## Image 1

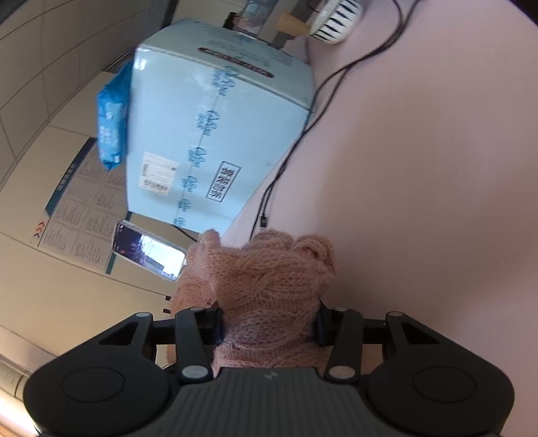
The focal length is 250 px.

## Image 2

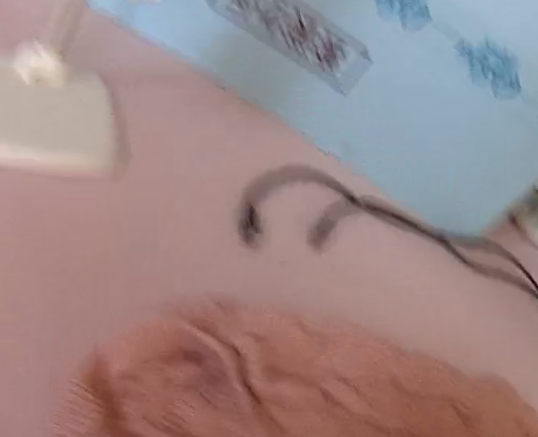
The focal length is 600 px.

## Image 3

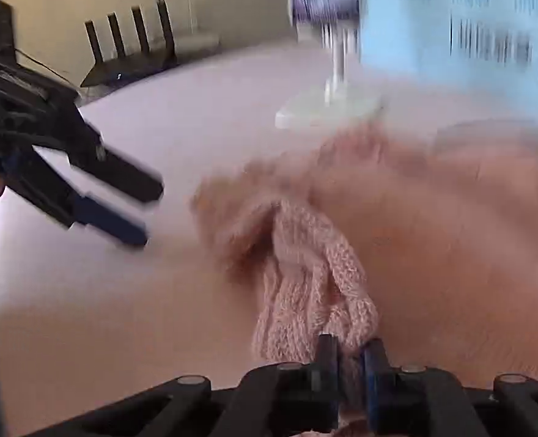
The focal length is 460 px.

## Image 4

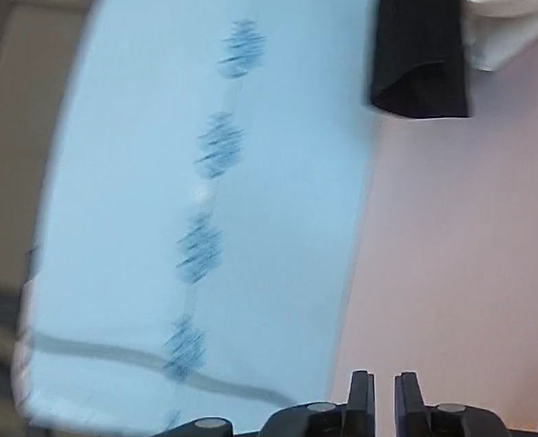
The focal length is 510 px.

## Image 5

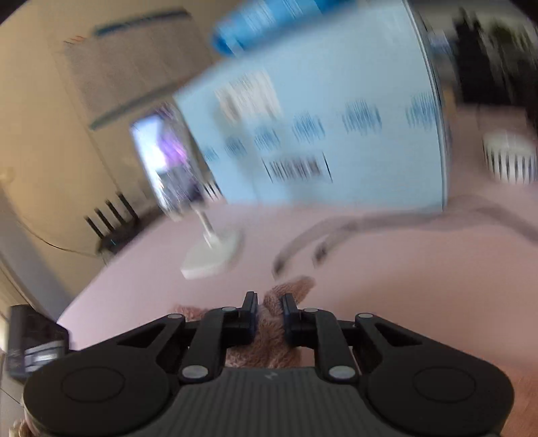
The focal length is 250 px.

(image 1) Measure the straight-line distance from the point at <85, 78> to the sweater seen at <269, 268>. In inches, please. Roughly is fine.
It's about 132 inches.
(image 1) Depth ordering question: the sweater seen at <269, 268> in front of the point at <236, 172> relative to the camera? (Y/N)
Y
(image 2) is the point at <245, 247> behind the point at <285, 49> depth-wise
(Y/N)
N
